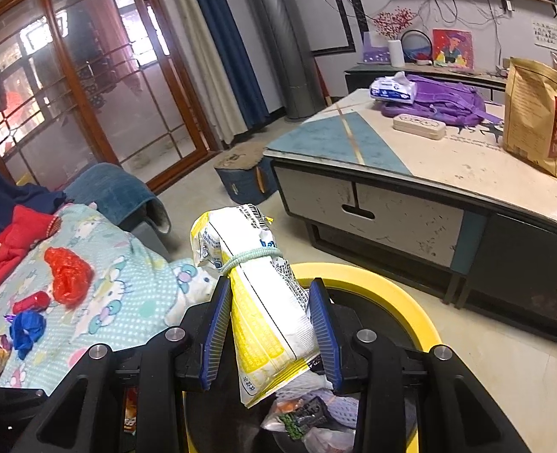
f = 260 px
Of the cartoon-print cover located at column 123, row 290 and the low table located at column 401, row 162, which lies nearer to the camera?

cartoon-print cover

The spot at pixel column 162, row 75 vs the spot at pixel column 368, row 241: is the first one farther from the camera?

yes

I'm trying to figure out if the spot at pixel column 175, row 370 or the spot at pixel column 308, row 325 is closer to the camera. Which?

spot at pixel column 175, row 370

So how far is the spot at pixel column 368, row 241 from the low table located at column 401, row 162 (centimetres)? Roughly is fine. Just the number.

28

If you measured from the camera, would the spot at pixel column 339, row 381 or the spot at pixel column 135, row 287 be closer?

spot at pixel column 339, row 381

Camera distance of the spot at pixel column 153, row 159 (centimetres)? Roughly is fine. Just the number.

192

Now find how far the cartoon-print cover located at column 123, row 290 is from the spot at pixel column 153, row 159. [centimetres] Roughly is fine. Just the number.

197

